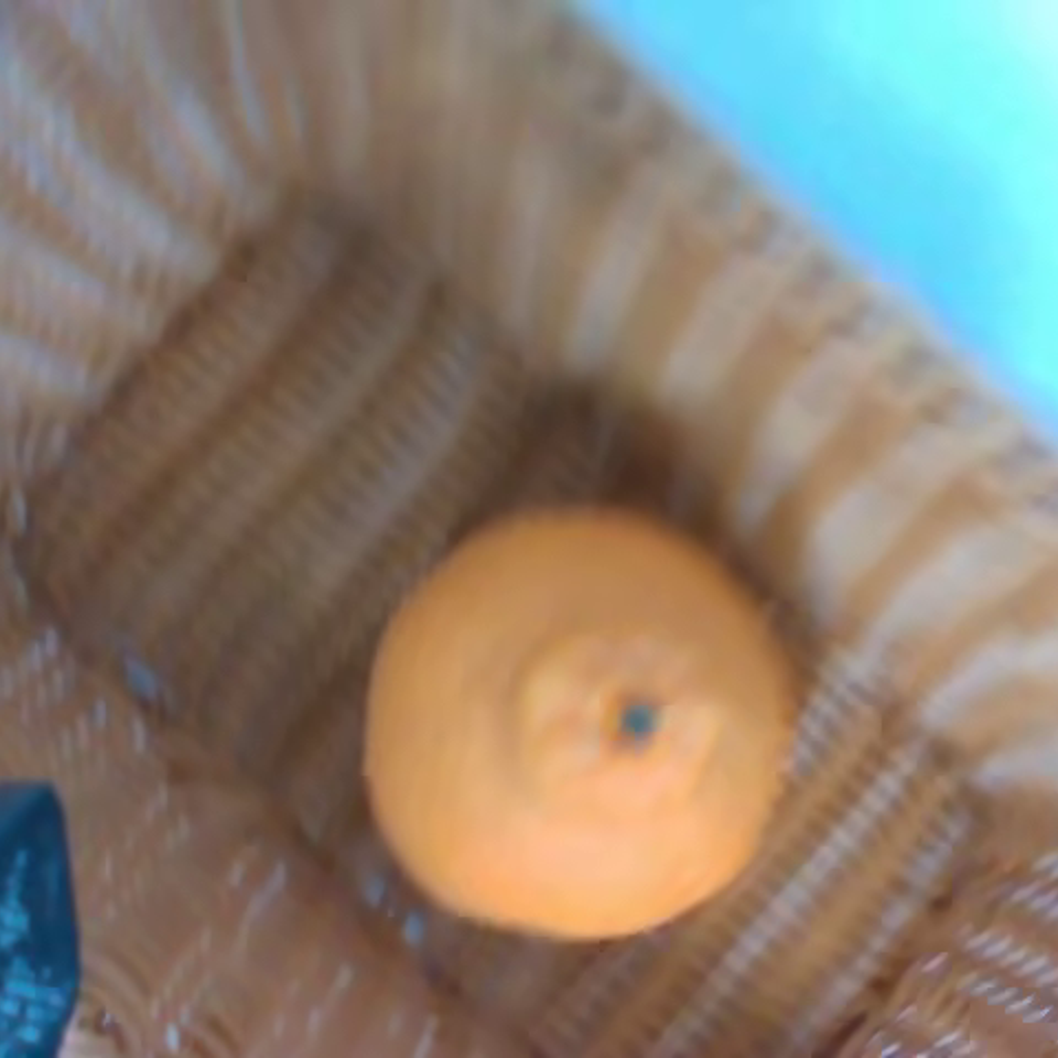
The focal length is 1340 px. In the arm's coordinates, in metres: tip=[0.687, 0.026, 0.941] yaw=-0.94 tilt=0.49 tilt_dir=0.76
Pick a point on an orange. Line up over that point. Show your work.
Orange: pixel (585, 717)
Going straight down, the gripper lands at: (570, 751)
Gap right in the image: about 0.003 m
Gap up in the image: about 0.006 m
Image right, in the arm's axes = (cos(yaw), sin(yaw)) = (cos(-0.94), sin(-0.94)) = (0.590, -0.808)
Image up, in the arm's axes = (-sin(yaw), cos(yaw)) = (0.808, 0.590)
Move = gap right * image right + gap up * image up = 0.003 * (0.590, -0.808) + 0.006 * (0.808, 0.590) = (0.007, 0.001) m
Target = tip + move = (0.687, 0.026) + (0.007, 0.001) = (0.694, 0.027) m
Length of the move = sqrt(0.007^2 + 0.001^2) = 0.007 m
Lined up before the move (within 0.02 m)? 0.007 < 0.02, so yes
